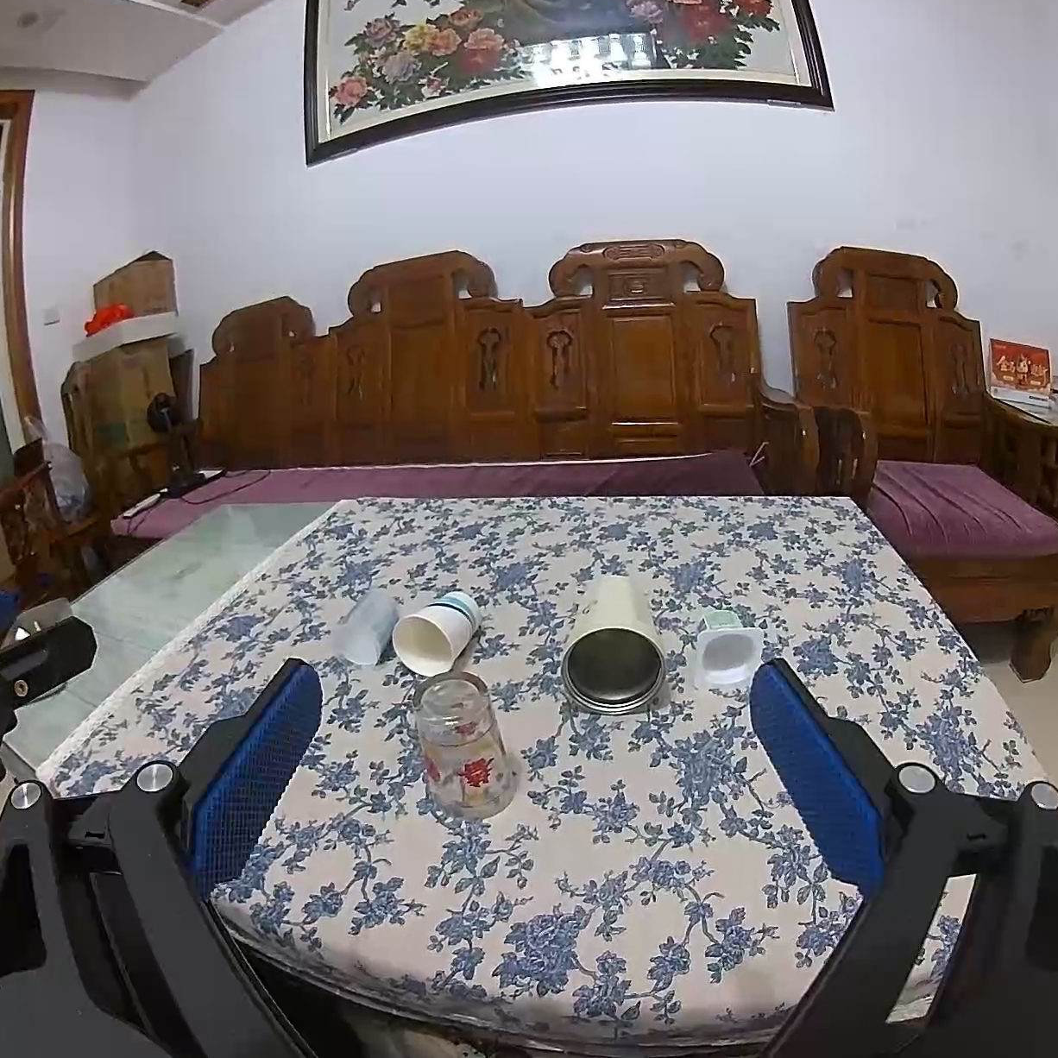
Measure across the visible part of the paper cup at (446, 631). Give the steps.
Real size ≈ 9.7 cm
Opposite edges: (400, 657), (479, 614)
Apparent size = √((479 - 400)² + (657 - 614)²) = 90 px
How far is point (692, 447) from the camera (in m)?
1.509
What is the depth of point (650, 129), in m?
1.288
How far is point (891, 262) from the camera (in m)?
1.233
